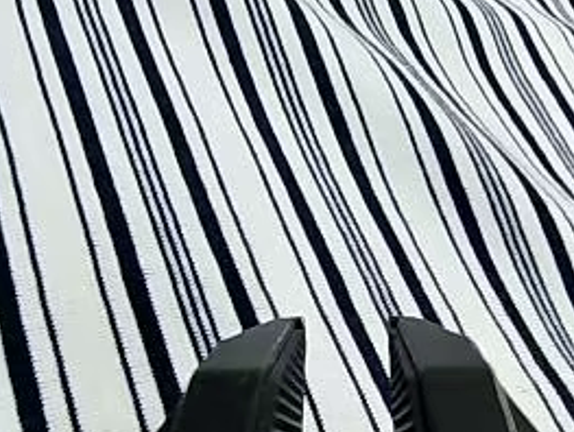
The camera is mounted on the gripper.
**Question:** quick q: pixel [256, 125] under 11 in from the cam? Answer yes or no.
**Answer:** yes

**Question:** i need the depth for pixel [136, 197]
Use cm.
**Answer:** 14.8 cm

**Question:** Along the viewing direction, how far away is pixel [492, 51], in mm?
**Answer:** 215 mm

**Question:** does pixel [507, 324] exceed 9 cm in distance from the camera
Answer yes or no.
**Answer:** yes

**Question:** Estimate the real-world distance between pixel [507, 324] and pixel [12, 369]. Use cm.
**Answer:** 10.3 cm

